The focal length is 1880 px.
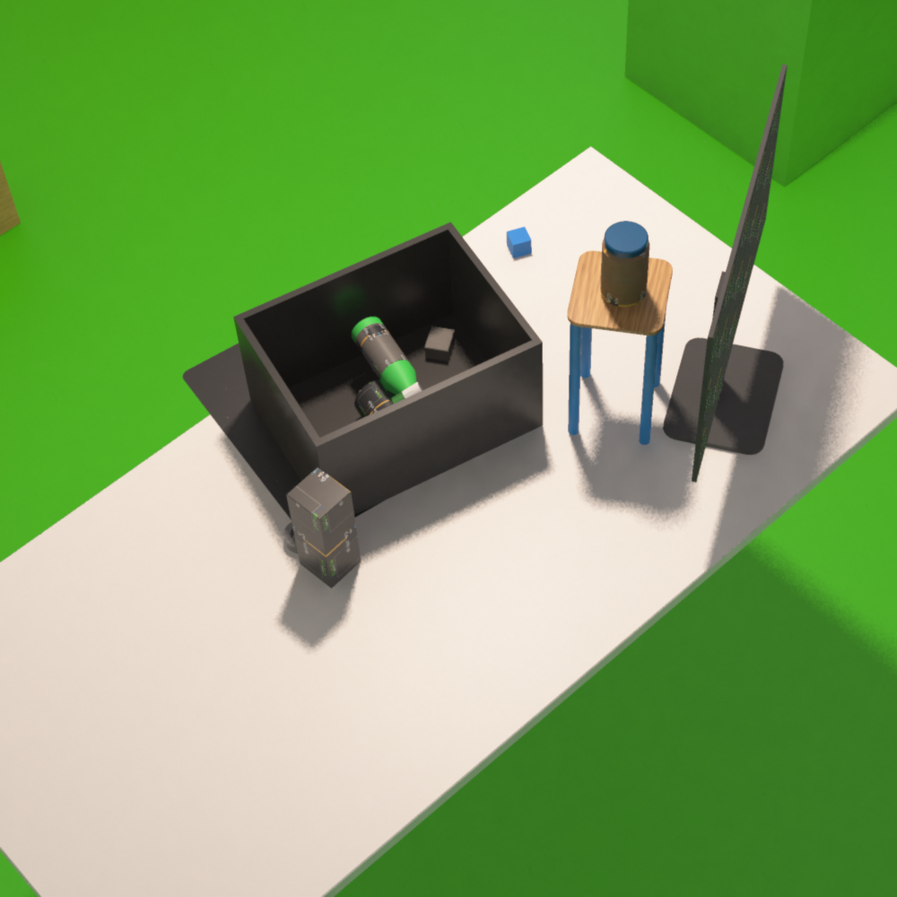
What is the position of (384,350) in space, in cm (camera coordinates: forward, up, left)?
(308.1, 16.1, 10.5)

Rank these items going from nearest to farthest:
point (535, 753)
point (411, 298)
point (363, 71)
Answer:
point (411, 298)
point (535, 753)
point (363, 71)

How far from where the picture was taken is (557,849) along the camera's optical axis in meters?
3.637

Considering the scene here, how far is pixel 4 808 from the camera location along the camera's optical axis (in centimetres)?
276.3

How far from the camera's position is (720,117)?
183.95 inches

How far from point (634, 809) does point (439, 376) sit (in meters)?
1.032

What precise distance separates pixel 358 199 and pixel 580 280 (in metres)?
1.833

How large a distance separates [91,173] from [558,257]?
1828 mm

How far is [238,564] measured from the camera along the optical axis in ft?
9.834

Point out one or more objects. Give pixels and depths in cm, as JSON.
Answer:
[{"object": "monitor", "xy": [746, 363], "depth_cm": 318.2}, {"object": "block", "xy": [439, 343], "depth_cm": 320.4}]

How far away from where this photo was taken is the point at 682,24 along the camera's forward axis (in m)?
4.572

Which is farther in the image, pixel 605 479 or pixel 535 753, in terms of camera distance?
pixel 535 753

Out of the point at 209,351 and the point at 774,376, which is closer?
the point at 774,376

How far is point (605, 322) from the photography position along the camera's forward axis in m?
2.875

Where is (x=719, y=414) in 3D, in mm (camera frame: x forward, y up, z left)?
(3121, 56, -452)

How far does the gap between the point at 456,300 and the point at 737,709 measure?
44.27 inches

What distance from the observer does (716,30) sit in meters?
4.482

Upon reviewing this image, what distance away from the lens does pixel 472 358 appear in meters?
3.221
